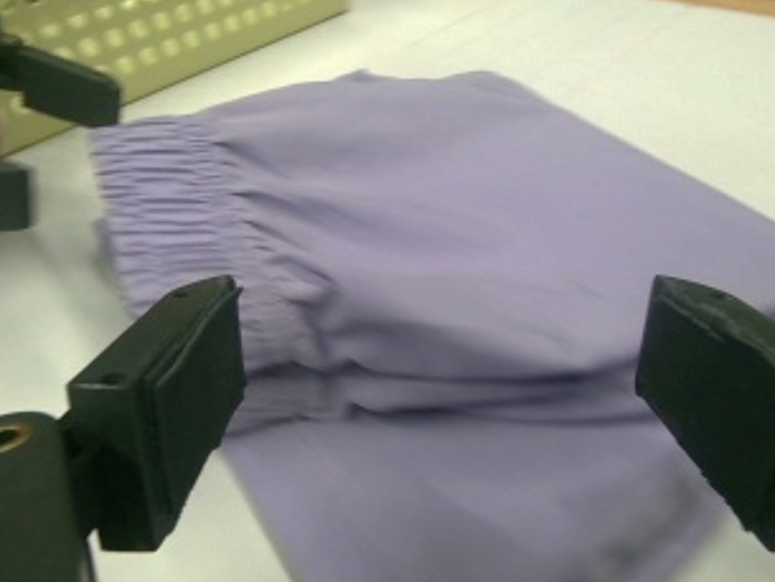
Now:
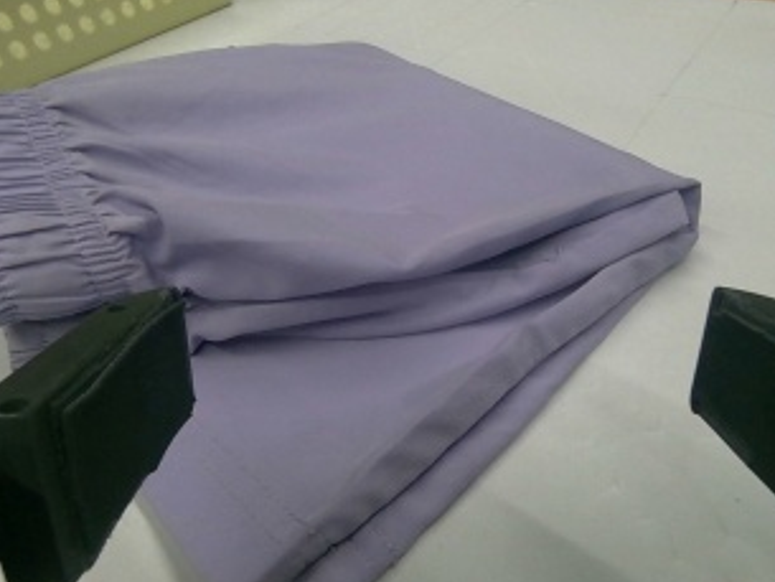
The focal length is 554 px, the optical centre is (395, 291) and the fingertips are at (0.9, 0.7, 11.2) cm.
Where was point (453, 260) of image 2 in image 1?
[627, 356]
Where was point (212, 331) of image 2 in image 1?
[369, 400]
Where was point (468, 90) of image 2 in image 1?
[615, 142]
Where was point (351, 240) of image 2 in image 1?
[515, 322]
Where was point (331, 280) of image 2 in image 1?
[501, 368]
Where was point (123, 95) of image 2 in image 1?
[282, 134]
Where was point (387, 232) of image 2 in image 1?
[549, 314]
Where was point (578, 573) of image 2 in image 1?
out of view
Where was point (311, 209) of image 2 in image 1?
[466, 278]
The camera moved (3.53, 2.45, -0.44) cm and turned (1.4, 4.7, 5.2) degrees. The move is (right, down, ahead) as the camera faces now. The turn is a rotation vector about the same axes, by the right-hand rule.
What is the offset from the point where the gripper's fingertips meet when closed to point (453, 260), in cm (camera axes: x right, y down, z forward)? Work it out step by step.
Match in image 1: (627, 356)
Lens distortion: small
With the camera's turn undone = (627, 356) rotated by (-1.4, -4.7, -5.2) degrees = (581, 349)
Parallax in x = 581 - 453 = 128 px
Pixels from centre = 581 - 395 = 186 px
Depth = (focal length * move right - pixels from centre * move ahead) / parallax = (554 * 3.53 - 186 * (-0.44)) / 128 = (1955.62 - (-81.84)) / 128 = 2037.46 / 128 = 15.9 cm
Right of the camera = (x - centre x) * depth / focal length = (453 - 395) * 15.9 / 554 = 1.7 cm
Down from the camera = (y - centre y) * depth / focal length = (260 - 291) * 15.9 / 554 = -0.9 cm
From the fingertips = (right, down, depth) - fingertips = (1.7, -0.9, 15.9) - (0.9, 0.7, 11.2) = (0.8, -1.6, 4.7) cm
Would the fingertips close on that exact spot? no
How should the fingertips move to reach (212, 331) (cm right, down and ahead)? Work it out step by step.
Match in image 1: (369, 400)
Lens distortion: small
With the camera's turn undone = (369, 400) rotated by (-1.4, -4.7, -5.2) degrees = (334, 419)
Parallax in x = 334 - 212 = 122 px
Pixels from centre = 334 - 395 = -61 px
Depth = (focal length * move right - pixels from centre * move ahead) / parallax = (554 * 3.53 - (-61) * (-0.44)) / 122 = (1955.62 - 26.84) / 122 = 1928.78 / 122 = 15.8 cm
Right of the camera = (x - centre x) * depth / focal length = (212 - 395) * 15.8 / 554 = -5.2 cm
Down from the camera = (y - centre y) * depth / focal length = (331 - 291) * 15.8 / 554 = 1.1 cm
From the fingertips = (right, down, depth) - fingertips = (-5.2, 1.1, 15.8) - (0.9, 0.7, 11.2) = (-6.1, 0.4, 4.6) cm
Would the fingertips close on that exact spot? no
